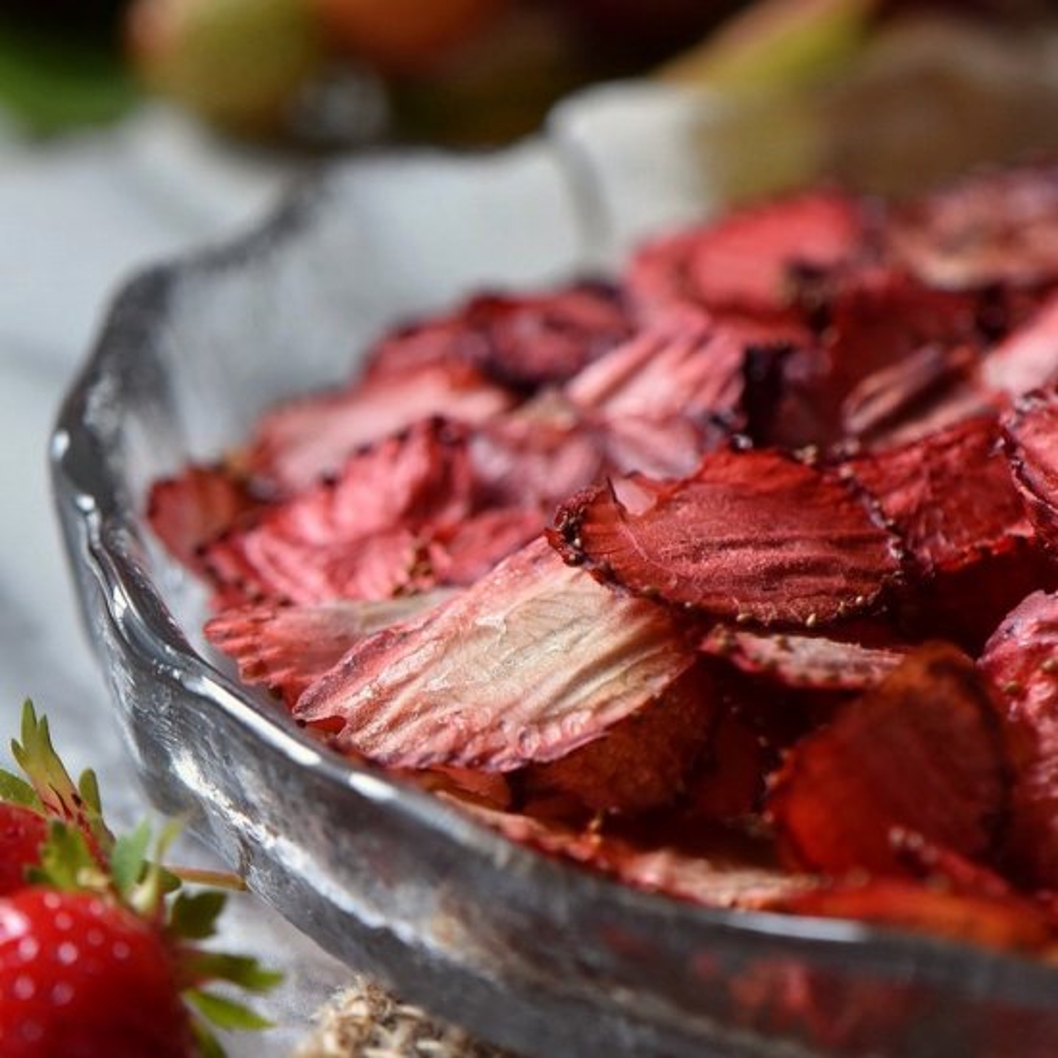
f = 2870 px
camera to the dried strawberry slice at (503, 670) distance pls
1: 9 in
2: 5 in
1: 9 in
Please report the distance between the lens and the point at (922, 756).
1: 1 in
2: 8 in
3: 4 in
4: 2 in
2: 8 in
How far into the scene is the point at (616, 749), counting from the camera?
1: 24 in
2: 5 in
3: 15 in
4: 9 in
4: 9 in
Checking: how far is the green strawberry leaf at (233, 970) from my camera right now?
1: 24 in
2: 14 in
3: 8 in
3: 8 in
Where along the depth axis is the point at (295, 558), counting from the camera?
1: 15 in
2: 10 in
2: 10 in
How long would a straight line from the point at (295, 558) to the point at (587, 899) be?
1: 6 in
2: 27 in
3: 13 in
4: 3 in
4: 3 in
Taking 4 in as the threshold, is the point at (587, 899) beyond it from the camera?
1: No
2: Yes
2: Yes
